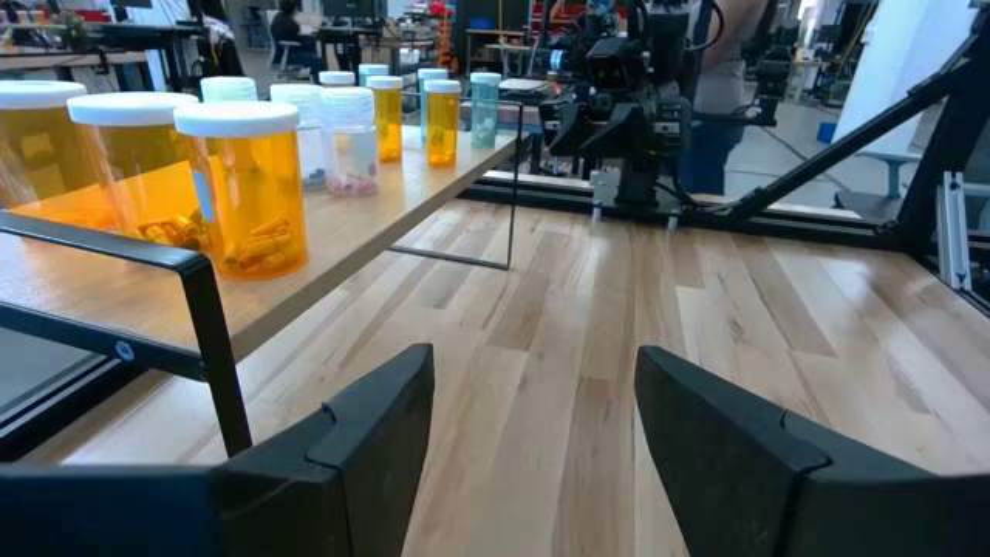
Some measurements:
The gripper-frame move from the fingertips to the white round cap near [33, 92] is 8.1in left, 2.3in up and 5.0in forward.
